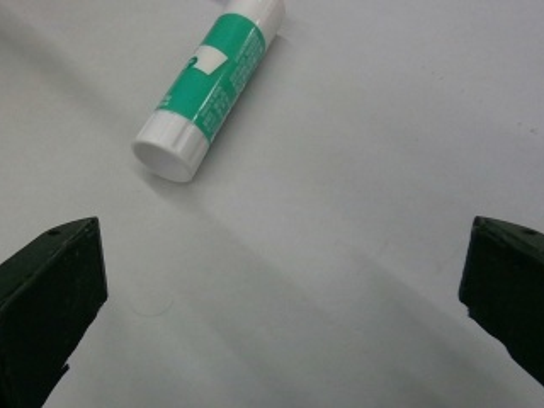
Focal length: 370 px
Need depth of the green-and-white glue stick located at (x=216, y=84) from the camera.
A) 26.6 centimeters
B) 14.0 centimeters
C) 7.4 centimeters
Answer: B
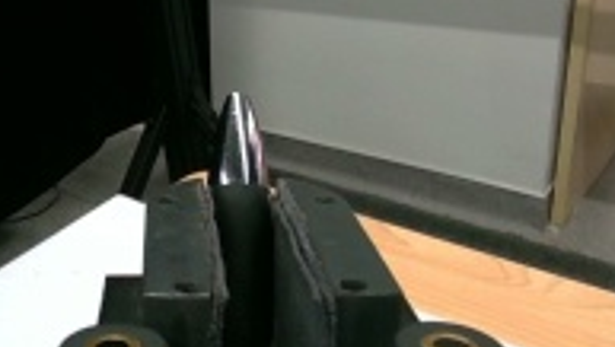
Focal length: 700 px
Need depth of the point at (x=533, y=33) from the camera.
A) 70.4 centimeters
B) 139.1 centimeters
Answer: B
